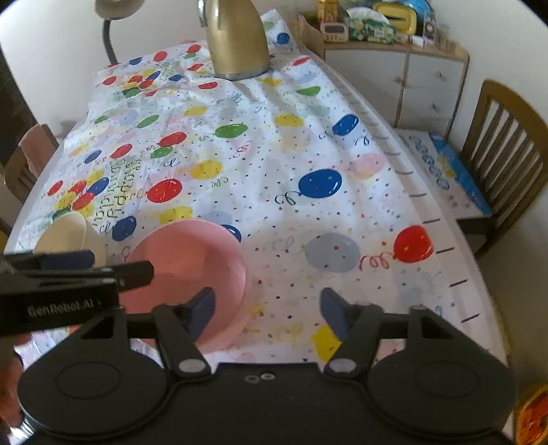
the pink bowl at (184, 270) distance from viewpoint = 22.9cm
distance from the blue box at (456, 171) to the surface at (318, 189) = 69.8cm
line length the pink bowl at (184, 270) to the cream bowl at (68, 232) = 19.1cm
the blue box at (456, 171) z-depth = 66.5cm
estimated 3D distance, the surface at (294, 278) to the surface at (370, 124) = 27.4cm
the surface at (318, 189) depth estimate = 28.7cm
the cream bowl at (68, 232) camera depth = 26.0cm
